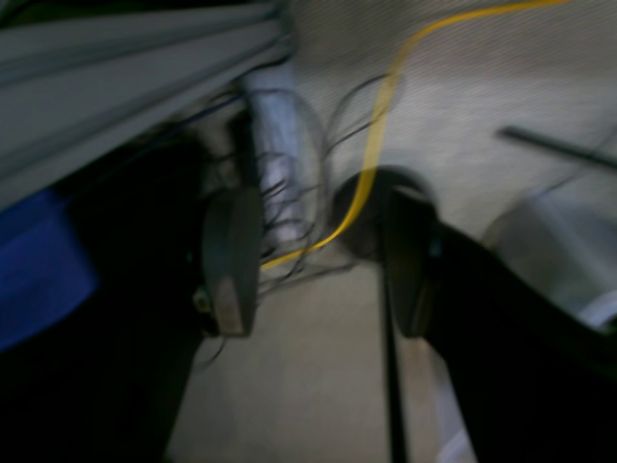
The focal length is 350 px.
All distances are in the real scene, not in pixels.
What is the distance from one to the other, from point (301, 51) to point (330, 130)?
0.140 m

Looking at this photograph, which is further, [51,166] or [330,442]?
[330,442]

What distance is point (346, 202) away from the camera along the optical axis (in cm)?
70.4

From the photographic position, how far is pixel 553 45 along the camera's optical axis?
1.751 feet

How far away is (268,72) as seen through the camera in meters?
0.580

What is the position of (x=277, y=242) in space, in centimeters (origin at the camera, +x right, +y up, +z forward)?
(-6.6, -2.3, 76.5)

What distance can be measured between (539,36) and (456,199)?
0.959 ft

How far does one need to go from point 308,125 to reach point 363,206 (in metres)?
0.191

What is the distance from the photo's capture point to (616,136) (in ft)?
1.936

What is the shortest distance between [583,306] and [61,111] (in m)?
0.572

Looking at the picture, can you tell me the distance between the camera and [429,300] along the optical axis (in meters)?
0.084

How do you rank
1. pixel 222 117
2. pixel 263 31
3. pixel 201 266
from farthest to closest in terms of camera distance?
pixel 222 117
pixel 263 31
pixel 201 266

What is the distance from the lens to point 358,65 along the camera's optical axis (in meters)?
0.586

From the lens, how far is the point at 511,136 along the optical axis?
61.2 cm

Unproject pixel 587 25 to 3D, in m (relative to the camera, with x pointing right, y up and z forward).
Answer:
(0.423, 0.312, 0.513)

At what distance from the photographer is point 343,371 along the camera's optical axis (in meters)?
1.002

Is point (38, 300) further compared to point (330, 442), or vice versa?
point (330, 442)

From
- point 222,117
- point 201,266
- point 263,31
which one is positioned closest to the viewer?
point 201,266

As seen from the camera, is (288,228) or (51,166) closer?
(51,166)

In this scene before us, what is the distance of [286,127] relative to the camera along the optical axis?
2.101ft

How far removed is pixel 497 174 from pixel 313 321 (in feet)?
1.799

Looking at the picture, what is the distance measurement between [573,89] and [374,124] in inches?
12.92

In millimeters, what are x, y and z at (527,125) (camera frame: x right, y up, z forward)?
(382, 186, 600)
